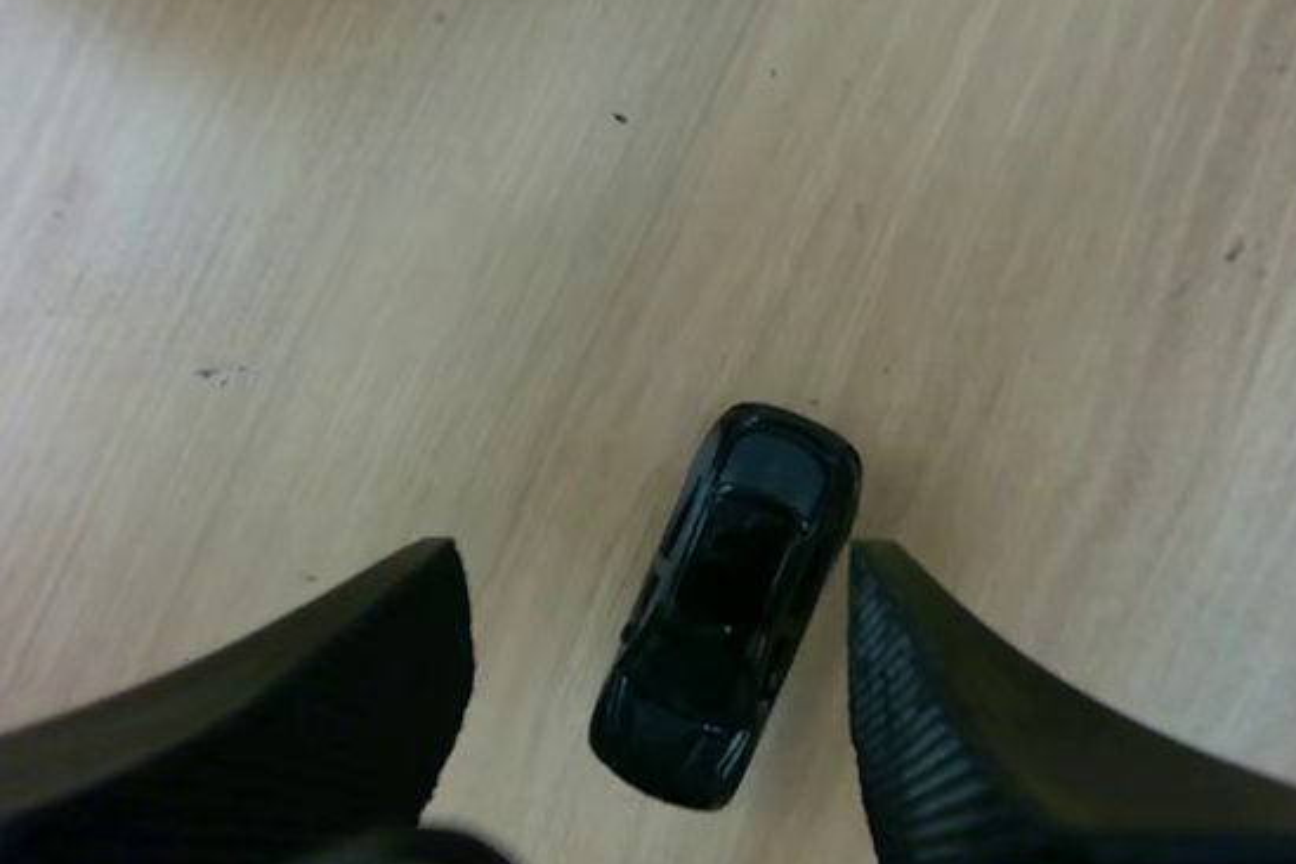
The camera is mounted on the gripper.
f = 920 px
**Question:** More than 67 millimeters wide: is that true of the small black car at (721, 619)? Answer yes or no.
**Answer:** No

**Question:** Give me a length estimate for the small black car at (721, 619). No need to be exact.
**Answer:** Approx. 66 millimeters

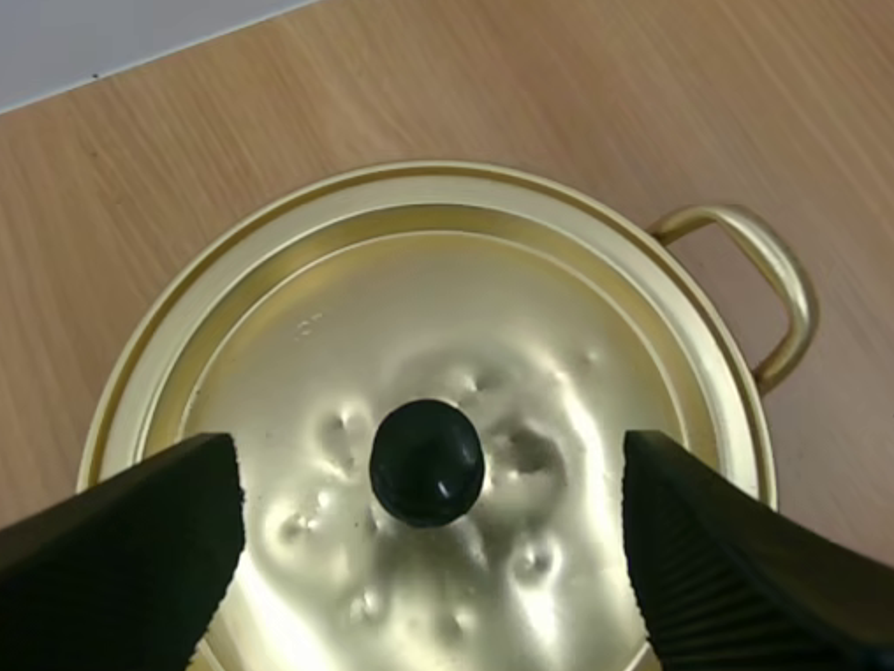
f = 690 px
**Question:** More than 40 millimeters wide: is that true of the black knob at (425, 464)? Answer yes or no.
**Answer:** No

